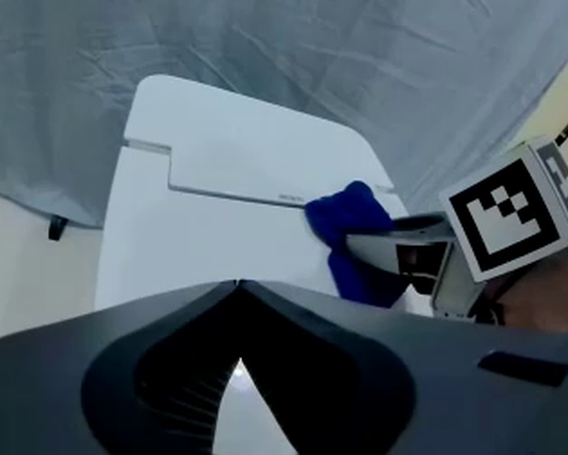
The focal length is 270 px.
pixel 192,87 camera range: 312 mm
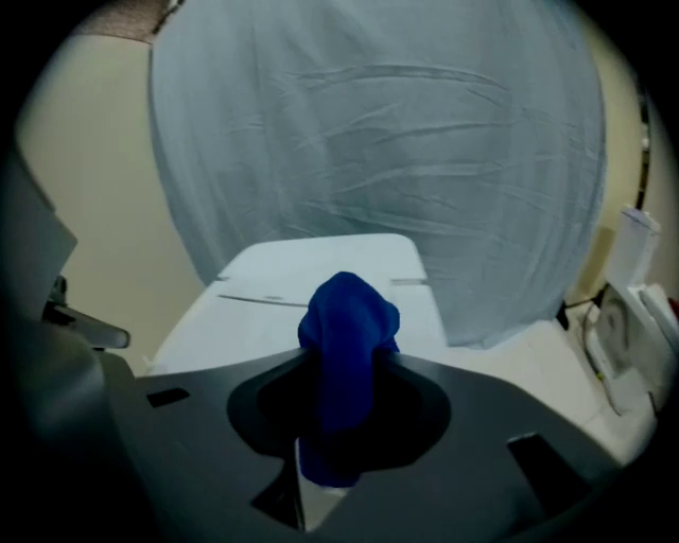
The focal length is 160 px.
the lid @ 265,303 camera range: 221 mm
